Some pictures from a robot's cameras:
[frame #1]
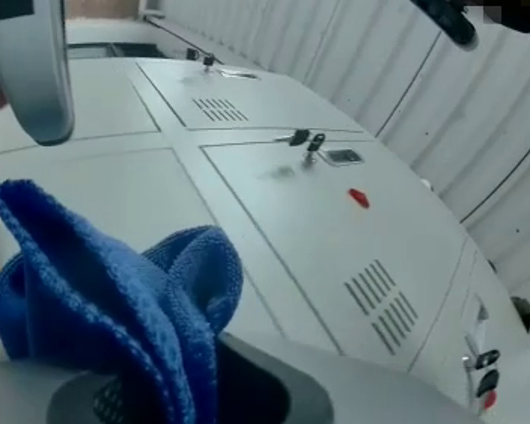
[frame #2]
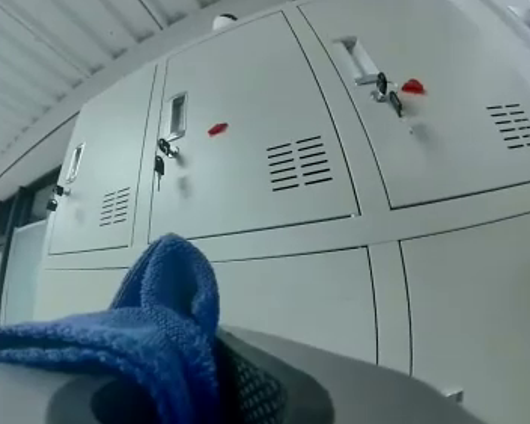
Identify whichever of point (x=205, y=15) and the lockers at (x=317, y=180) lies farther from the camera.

Point (x=205, y=15).

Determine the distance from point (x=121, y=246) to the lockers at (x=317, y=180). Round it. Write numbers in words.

Twenty-eight centimetres.

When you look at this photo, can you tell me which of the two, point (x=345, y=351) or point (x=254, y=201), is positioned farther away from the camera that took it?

Point (x=254, y=201).

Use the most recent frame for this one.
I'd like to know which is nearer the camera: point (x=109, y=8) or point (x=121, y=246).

Point (x=121, y=246).

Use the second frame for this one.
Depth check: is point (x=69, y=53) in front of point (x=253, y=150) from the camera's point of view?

No.

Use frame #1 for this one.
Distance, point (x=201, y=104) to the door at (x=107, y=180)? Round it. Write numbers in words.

Nineteen centimetres.

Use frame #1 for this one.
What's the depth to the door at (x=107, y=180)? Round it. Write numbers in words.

Fourteen centimetres.

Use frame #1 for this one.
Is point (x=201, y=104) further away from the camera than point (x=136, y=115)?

Yes.

